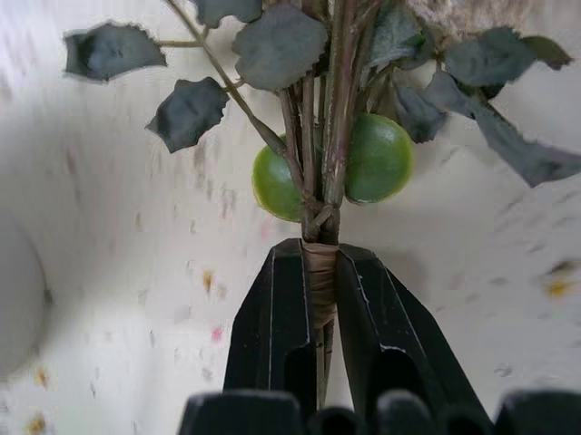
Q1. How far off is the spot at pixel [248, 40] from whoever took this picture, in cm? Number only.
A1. 9.0

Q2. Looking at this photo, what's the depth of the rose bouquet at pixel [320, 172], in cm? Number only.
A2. 9.4

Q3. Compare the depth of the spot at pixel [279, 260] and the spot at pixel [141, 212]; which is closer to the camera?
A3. spot at pixel [279, 260]

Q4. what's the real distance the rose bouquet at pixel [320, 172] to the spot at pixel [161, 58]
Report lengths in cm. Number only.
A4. 5.7

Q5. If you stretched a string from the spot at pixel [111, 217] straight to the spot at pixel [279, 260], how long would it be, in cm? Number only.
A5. 9.7

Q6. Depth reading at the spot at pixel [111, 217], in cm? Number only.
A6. 14.8

